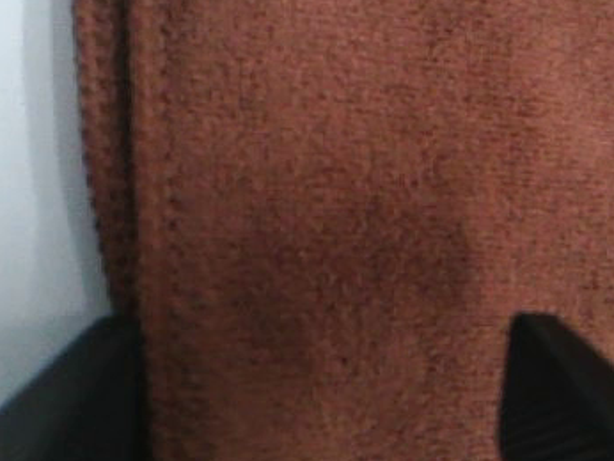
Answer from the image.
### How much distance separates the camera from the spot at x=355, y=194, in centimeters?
14 cm

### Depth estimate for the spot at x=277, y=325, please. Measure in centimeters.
14 cm

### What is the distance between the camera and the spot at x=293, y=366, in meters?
0.14 m

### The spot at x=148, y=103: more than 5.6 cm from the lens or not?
yes

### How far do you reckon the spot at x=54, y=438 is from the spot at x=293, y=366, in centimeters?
5 cm

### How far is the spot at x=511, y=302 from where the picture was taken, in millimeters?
156 mm

